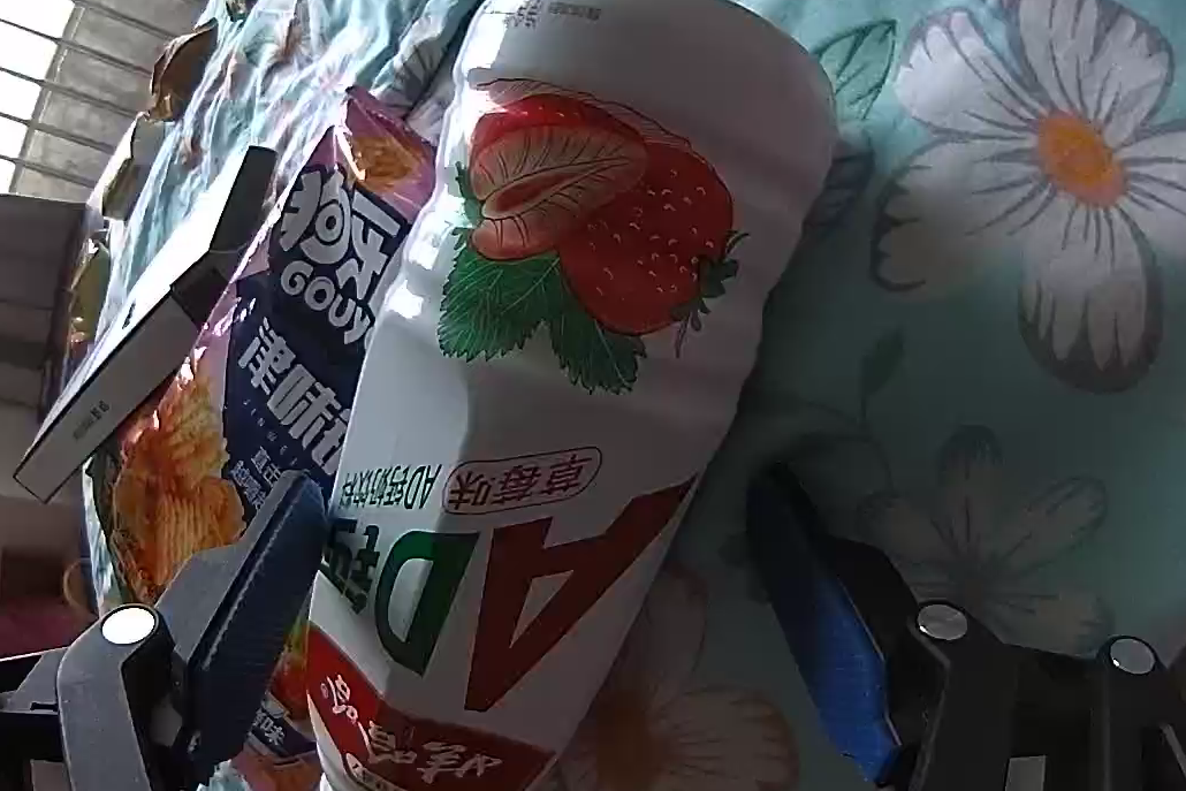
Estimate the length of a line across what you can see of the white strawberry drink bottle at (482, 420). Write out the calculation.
Physical size ≈ 5.3 cm
Endpoints: (360, 380), (693, 491)
Size in pixels = √((693 - 360)² + (491 - 380)²) = 351 px
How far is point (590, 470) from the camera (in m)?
0.095
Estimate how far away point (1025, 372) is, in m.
0.089
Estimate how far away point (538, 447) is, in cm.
9.3
